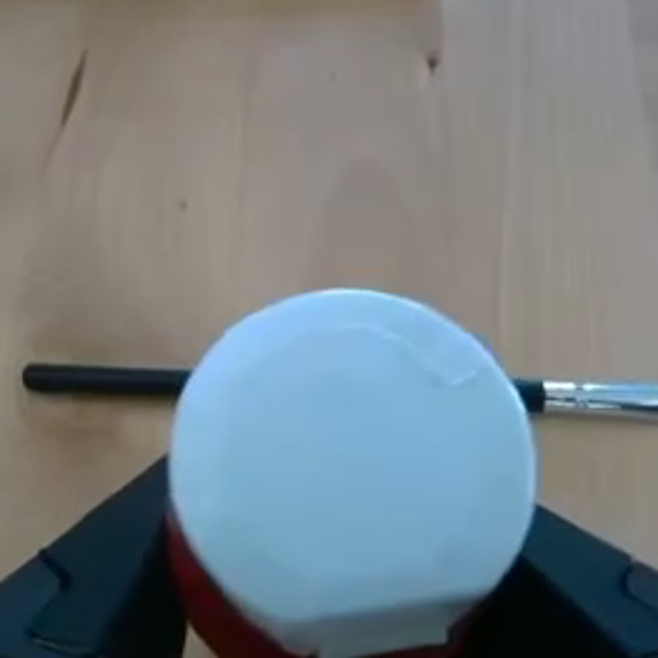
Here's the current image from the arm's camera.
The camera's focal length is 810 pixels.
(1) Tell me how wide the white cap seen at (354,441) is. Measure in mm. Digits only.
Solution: 27
